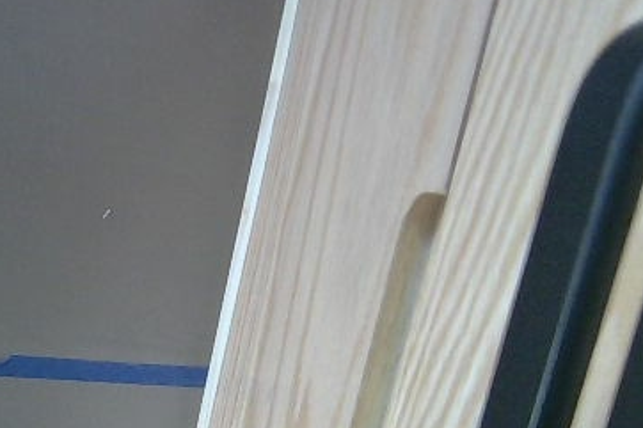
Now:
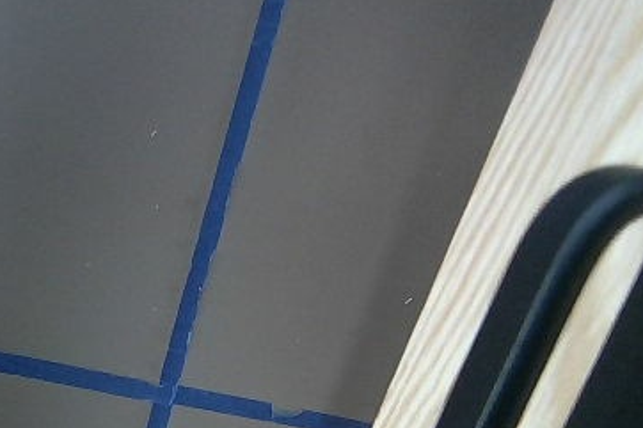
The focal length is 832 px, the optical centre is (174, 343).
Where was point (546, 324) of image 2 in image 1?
moved
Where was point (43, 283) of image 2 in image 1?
out of view
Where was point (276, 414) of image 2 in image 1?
out of view
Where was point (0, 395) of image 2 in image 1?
out of view
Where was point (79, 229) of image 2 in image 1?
out of view
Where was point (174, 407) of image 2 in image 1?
out of view
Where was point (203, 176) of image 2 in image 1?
out of view
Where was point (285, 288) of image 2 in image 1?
out of view
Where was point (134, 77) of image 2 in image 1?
out of view
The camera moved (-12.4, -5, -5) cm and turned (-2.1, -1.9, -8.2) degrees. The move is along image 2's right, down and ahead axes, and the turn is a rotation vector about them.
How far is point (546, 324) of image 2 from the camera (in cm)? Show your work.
In image 1: it moved, so can't triangulate
Estimated depth ~ 12.1 cm
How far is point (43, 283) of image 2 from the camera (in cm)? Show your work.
In image 1: out of view, so can't triangulate
Estimated depth ~ 37.4 cm
